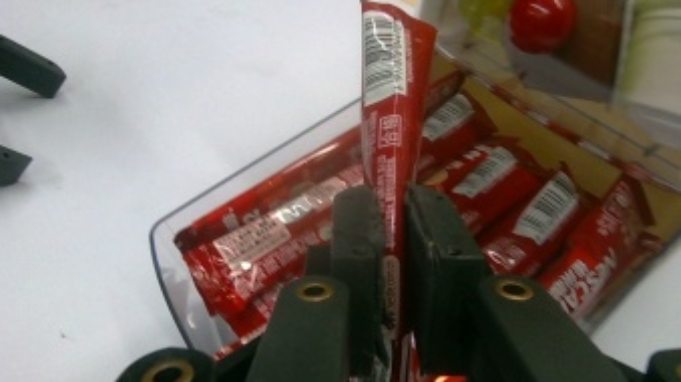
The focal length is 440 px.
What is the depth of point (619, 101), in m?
0.13
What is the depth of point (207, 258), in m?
0.16
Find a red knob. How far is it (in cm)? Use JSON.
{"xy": [543, 11], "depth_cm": 11.5}
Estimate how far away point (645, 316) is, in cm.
21.7
